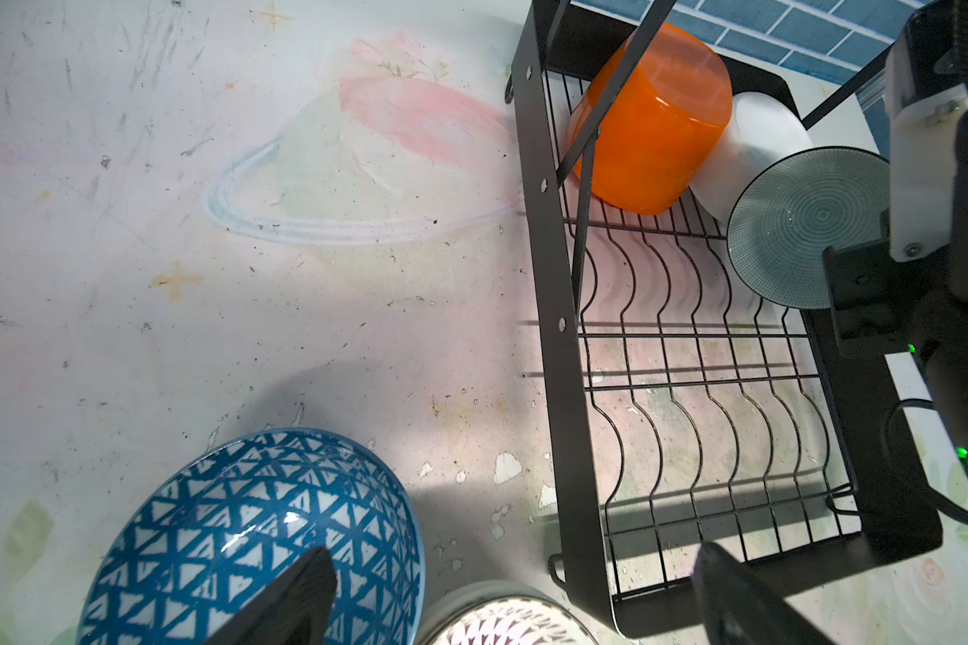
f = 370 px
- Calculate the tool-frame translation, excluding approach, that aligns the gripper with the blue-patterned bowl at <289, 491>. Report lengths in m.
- Shift 0.112 metres left and 0.059 metres down.
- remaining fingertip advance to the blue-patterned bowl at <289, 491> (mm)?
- 71 millimetres in the pointing direction.
